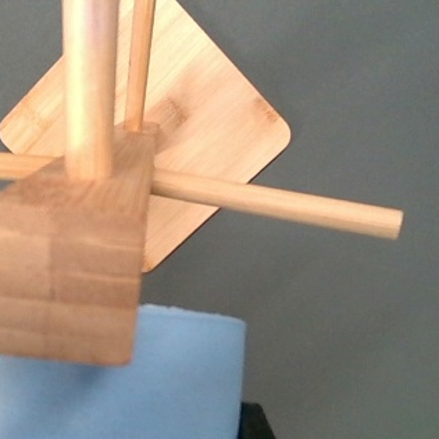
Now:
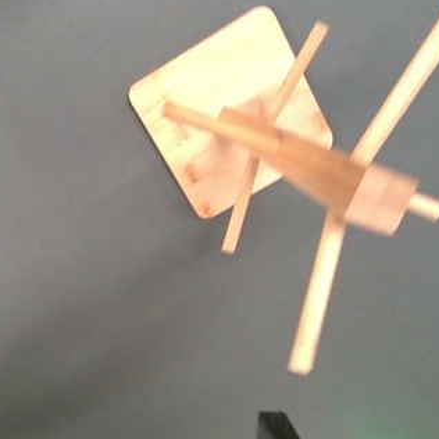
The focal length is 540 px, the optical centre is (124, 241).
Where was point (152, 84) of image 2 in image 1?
[24, 113]
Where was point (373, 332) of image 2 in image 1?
[423, 375]
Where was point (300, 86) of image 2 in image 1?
[223, 68]
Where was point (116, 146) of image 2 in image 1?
hidden
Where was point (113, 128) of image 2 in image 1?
out of view
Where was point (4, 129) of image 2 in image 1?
out of view
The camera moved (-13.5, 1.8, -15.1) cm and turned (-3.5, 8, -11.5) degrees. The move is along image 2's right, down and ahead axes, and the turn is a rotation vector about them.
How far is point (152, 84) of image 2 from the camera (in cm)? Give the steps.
In image 1: (24, 113)
Lens distortion: small
Without the rotation = (24, 113) rotated by (3.5, -8, 11.5) degrees = (-26, 47)
Parallax in x = -26 − 152 = -178 px
Pixels from centre = -26 − 124 = -150 px
Depth = (focal length × move right − pixels from centre × move ahead) / parallax = (540 × (-13.5) − (-150) × (-15.1)) / (-178) = (-7290 − 2265) / (-178) = -9555 / (-178) = 53.7 cm
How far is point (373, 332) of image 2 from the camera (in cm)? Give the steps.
In image 1: (423, 375)
Lens distortion: small
Without the rotation = (423, 375) rotated by (3.5, -8, 11.5) degrees = (301, 379)
Parallax in x = 301 − 373 = -72 px
Pixels from centre = 301 − 124 = 177 px
Depth = (focal length × move right − pixels from centre × move ahead) / parallax = (540 × (-13.5) − 177 × (-15.1)) / (-72) = (-7290 − (-2672.7)) / (-72) = -4617.3 / (-72) = 64.1 cm
